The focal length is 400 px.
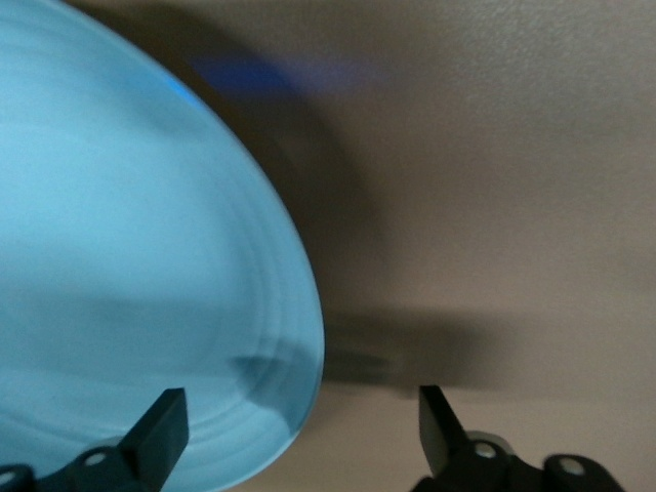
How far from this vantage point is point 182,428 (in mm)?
145

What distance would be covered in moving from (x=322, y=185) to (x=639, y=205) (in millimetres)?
97

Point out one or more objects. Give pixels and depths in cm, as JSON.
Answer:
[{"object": "blue plate", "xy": [134, 257], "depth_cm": 14.1}]

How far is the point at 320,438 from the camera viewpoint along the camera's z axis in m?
0.18

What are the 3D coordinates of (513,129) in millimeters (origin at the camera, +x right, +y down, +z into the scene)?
(52, -34, 113)

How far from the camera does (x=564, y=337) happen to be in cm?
14.3

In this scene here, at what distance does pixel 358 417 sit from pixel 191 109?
0.454ft

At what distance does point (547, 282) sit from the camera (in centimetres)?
13.4

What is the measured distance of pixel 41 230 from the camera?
0.14 metres

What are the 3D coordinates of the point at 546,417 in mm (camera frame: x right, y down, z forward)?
(89, 70, 162)

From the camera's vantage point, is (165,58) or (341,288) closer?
(165,58)

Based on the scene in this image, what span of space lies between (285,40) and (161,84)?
36 millimetres

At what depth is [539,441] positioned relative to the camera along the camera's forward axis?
16.9cm

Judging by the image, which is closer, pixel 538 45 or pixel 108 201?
pixel 538 45

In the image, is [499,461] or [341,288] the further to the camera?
[341,288]

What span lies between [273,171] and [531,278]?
93mm

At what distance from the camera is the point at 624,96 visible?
106mm

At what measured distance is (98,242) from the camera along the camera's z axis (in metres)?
0.14
